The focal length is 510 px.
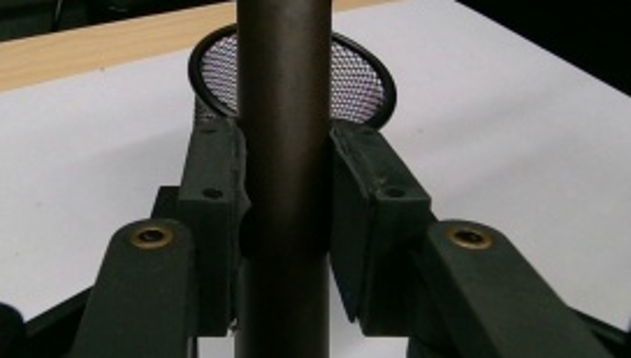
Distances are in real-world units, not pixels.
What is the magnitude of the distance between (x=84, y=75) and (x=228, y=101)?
0.518 feet

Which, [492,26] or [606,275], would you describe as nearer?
[606,275]

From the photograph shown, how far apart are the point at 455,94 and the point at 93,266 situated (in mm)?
310

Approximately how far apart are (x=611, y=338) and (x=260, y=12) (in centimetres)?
7.0

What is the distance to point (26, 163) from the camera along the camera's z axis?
0.28 meters

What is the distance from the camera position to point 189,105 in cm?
34.3

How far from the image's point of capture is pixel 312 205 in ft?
0.31

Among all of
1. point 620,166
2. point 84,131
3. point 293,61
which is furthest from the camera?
point 620,166

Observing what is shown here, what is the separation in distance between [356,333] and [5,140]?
0.758 feet

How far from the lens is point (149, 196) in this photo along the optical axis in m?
0.28

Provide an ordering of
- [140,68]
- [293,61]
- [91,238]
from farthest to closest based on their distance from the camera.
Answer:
[140,68] > [91,238] > [293,61]

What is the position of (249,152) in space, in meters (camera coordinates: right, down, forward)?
(-0.012, -0.005, 0.091)

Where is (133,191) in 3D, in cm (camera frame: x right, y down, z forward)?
(-10.4, 0.7, 27.8)

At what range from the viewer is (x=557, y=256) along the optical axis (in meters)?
0.31

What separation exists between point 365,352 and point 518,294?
0.617ft

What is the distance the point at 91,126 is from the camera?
308 mm

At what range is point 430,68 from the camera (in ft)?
1.46

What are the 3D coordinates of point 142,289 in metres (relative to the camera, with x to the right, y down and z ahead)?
(-0.021, 0.013, 0.060)

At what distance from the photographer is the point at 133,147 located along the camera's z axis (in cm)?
30.3

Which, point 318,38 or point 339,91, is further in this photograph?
point 339,91

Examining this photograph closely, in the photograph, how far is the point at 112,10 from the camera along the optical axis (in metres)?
0.92

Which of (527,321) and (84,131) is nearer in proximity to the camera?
(527,321)
